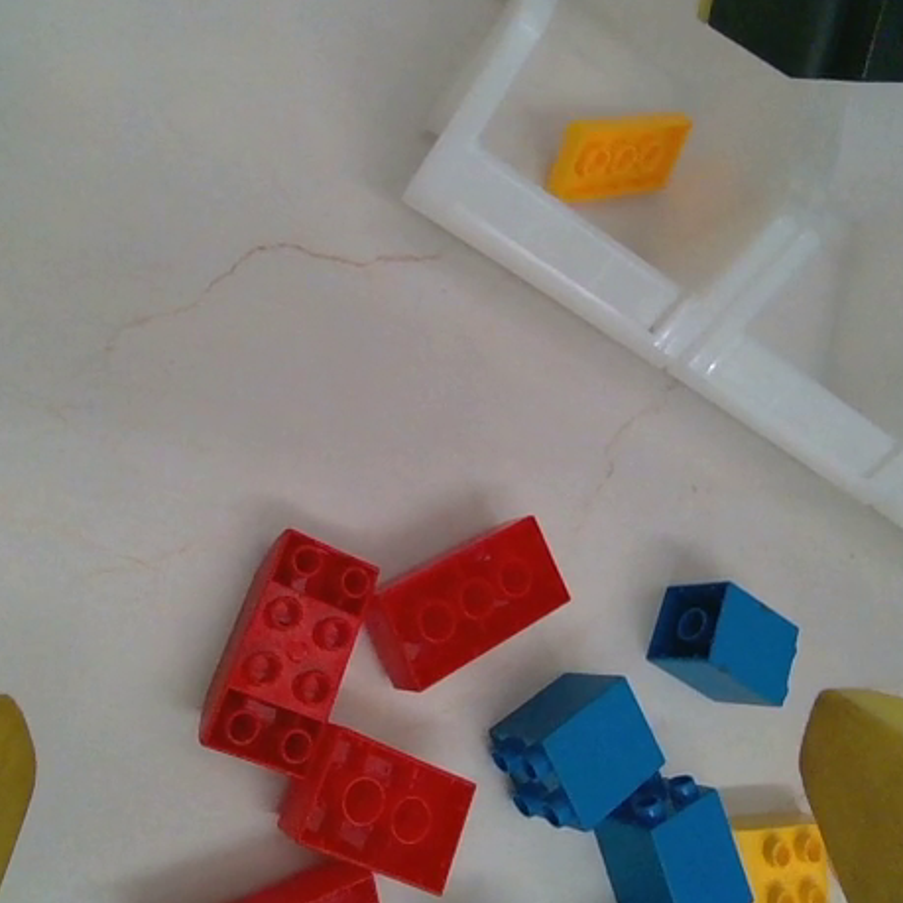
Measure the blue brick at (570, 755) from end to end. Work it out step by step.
Real size ~ 5.0 cm
Edges: (513, 799), (638, 705)
Size in the image = sqrt((638 - 513)**2 + (799 - 705)**2) = 156 px
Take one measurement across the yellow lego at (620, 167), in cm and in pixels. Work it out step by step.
Real size ~ 3.3 cm
Edges: (617, 119), (622, 196)
Size in the image = sqrt((622 - 617)**2 + (196 - 119)**2) = 77 px
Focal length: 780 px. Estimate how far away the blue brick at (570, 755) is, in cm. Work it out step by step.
Distance = focal length * real size / size in the image = 780 * 5.0 / 156 = 25.0 cm
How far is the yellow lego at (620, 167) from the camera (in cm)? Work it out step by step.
Distance = focal length * real size / size in the image = 780 * 3.3 / 77 = 33.4 cm
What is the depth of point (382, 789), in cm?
21.8
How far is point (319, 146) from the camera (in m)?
0.283
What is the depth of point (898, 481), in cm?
32.3
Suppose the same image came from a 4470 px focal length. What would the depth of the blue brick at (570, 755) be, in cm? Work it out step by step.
Distance = focal length * real size / size in the image = 4470 * 5.0 / 156 = 143.3 cm
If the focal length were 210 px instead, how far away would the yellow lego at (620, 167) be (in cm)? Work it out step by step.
Distance = focal length * real size / size in the image = 210 * 3.3 / 77 = 9.0 cm
